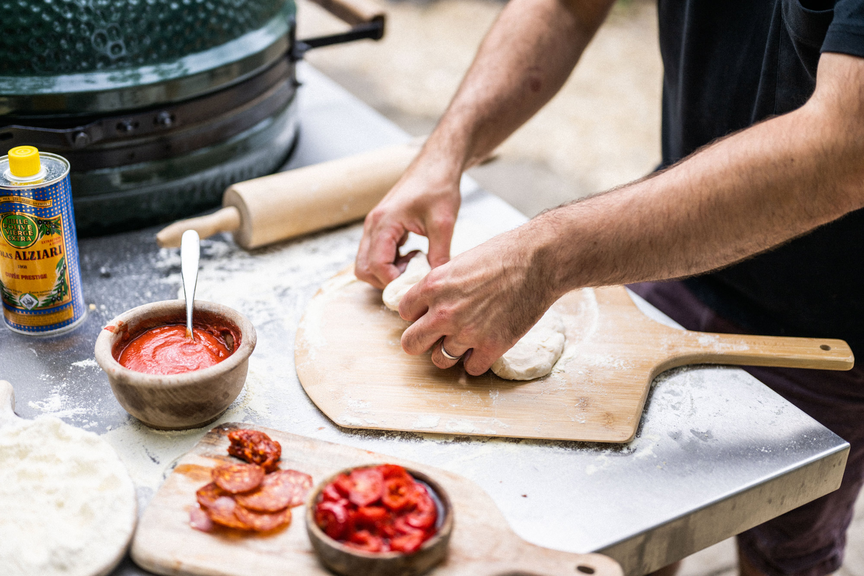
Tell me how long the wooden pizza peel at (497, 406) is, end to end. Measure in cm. 48.9 centimetres
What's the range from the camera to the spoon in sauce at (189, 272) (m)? 0.919 metres
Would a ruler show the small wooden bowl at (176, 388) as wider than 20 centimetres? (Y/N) N
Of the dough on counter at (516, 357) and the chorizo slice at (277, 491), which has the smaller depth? The chorizo slice
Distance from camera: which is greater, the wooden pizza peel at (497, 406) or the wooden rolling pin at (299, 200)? The wooden rolling pin
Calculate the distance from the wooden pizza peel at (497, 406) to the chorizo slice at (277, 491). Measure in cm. 21.0 centimetres
